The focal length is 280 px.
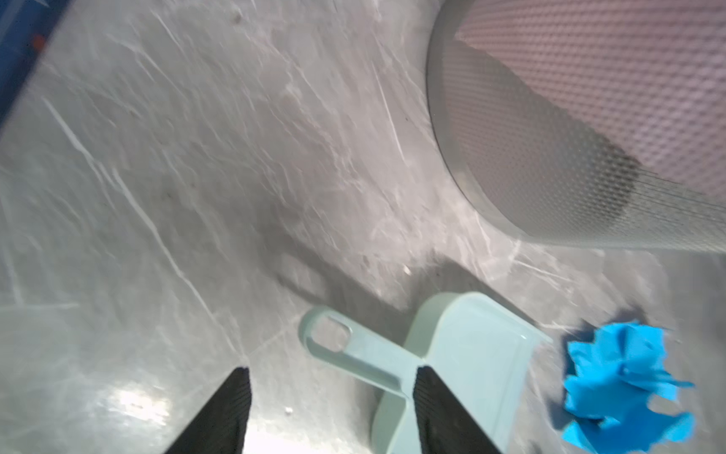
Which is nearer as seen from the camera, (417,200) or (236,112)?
(236,112)

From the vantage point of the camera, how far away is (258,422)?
147 mm

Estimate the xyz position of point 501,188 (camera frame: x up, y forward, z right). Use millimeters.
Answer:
(24, 192, 88)

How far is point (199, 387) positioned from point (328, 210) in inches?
4.34

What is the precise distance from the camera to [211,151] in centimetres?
14.5

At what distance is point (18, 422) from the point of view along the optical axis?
107 millimetres

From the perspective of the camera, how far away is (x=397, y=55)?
0.20 meters

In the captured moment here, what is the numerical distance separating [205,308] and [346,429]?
0.10 m

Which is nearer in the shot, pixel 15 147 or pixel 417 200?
pixel 15 147

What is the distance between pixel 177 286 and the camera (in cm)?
13.5

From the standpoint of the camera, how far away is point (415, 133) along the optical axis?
0.656ft

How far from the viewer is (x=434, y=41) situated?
8.08 inches

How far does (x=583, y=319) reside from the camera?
260mm

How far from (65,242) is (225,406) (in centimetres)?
11.6

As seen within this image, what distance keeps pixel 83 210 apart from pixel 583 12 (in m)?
0.23

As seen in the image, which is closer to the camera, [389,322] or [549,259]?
[389,322]

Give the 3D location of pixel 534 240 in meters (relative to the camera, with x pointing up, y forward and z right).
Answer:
(-0.010, 0.230, 0.128)
